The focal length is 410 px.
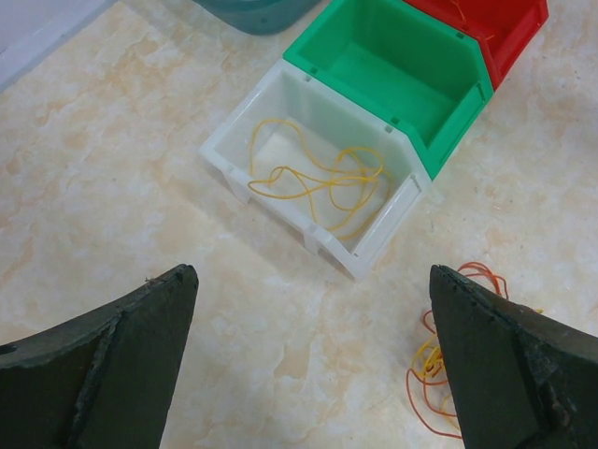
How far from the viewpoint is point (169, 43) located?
0.487 meters

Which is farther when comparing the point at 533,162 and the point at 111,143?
the point at 111,143

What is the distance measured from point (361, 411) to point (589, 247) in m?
0.274

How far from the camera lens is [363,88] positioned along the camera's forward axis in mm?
450

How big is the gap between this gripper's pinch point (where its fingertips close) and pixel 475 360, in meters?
0.063

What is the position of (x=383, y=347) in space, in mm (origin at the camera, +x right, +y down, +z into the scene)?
(79, 114, 374)

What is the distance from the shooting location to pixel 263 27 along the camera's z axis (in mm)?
460

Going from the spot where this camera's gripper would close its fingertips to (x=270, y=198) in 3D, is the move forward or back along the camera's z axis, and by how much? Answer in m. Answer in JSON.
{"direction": "forward", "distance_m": 0.191}

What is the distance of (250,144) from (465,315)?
328mm

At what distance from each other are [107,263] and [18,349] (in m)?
0.364

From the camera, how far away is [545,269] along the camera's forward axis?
0.383 meters

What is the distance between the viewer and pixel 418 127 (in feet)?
1.417

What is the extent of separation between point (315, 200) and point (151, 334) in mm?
315

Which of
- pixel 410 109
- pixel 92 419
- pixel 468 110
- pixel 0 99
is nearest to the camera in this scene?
pixel 92 419

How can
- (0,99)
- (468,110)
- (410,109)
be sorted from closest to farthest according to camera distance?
(468,110)
(410,109)
(0,99)

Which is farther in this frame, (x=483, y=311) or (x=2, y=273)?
(x=2, y=273)

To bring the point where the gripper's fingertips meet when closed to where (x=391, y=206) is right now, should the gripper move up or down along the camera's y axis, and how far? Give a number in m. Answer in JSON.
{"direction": "up", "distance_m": 0.036}

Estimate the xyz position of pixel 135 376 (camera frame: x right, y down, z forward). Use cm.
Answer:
(-4.0, 3.8, 10.1)

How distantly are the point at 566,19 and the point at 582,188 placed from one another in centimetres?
21.5

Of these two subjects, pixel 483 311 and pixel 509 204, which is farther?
pixel 509 204

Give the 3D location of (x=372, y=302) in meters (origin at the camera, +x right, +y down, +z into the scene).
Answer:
(0.071, 0.075, 0.386)

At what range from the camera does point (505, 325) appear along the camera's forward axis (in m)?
0.089

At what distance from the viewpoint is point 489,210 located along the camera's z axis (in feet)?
1.325

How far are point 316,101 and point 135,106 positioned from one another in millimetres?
220

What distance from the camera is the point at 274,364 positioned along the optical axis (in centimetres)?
37.5

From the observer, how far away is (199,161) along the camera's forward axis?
1.443 feet

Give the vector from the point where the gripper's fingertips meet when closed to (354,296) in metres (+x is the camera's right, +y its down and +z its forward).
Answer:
(0.049, 0.050, 0.239)
